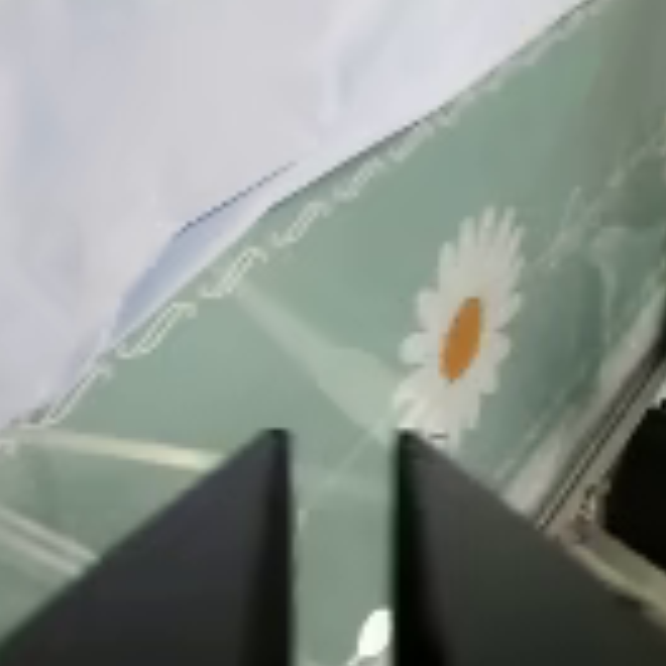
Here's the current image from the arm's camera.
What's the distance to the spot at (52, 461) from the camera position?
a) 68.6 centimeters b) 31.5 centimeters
b)
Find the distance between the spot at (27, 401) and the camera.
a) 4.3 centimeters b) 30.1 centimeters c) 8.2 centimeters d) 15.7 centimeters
b)
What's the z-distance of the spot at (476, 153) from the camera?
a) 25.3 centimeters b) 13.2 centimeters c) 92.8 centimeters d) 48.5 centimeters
d)
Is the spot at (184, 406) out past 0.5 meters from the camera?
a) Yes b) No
b)
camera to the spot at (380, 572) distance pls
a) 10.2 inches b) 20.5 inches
b)
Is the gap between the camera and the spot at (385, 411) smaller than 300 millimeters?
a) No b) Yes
a)
